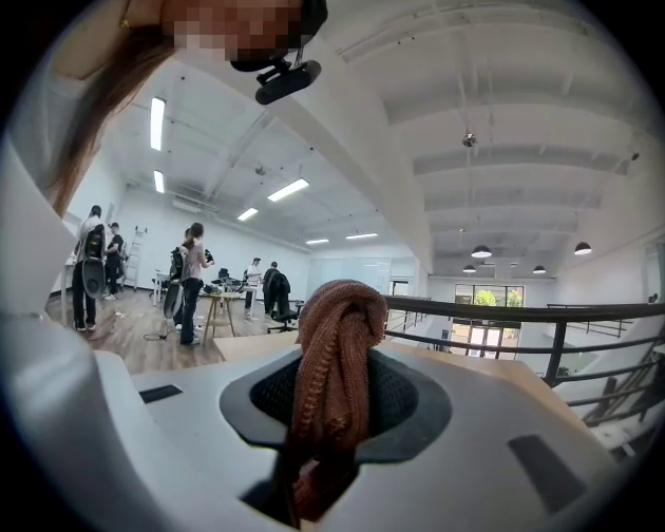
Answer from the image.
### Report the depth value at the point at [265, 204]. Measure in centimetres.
~553.7cm

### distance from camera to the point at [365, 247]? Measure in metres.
~6.835m

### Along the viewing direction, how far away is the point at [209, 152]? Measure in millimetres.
~2786mm

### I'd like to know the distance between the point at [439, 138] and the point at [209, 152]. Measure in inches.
~192.6in

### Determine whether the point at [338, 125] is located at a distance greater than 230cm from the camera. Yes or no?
no

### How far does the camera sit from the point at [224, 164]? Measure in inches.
~126.1in

